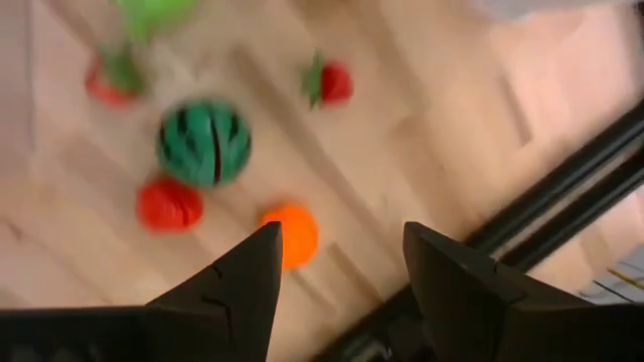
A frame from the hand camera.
Q1. What gripper opening do I need for the striped melon ball?
A: 11.2 centimetres
B: 5.7 centimetres
A1. B

Q2. depth check: the striped melon ball vs the black frame rail, which is farther
A: the striped melon ball
B: the black frame rail
A2. B

Q3. The striped melon ball at pixel (204, 141) to the black frame rail at pixel (564, 181), how far?
A: 5.3 centimetres
B: 18.8 centimetres
C: 10.0 centimetres
D: 35.3 centimetres
A3. D

